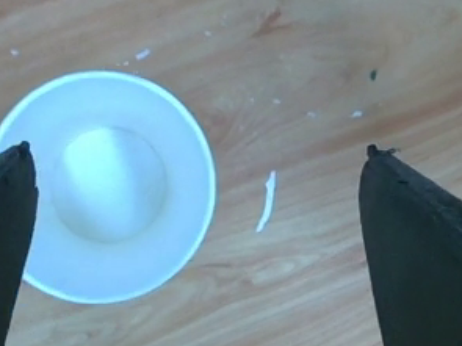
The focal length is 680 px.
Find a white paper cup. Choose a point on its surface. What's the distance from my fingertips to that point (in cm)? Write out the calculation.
Where the fingertips would meet: at (196, 164), depth ~ 14.9 cm
White paper cup: at (124, 160), depth ~ 36.3 cm
Ahead = object depth - fingertip depth = 36.3 - 14.9 = 21.4 cm
Right of the fingertips ~ -4.1 cm
Down from the fingertips ~ 2.3 cm
Straight-line distance = sqrt(ahead**2 + right**2 + down**2) = sqrt(21.4**2 + (-4.1)**2 + 2.3**2) = 21.9 cm
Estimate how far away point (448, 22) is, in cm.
40.1
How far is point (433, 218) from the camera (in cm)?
10.5
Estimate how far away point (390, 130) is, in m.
0.388
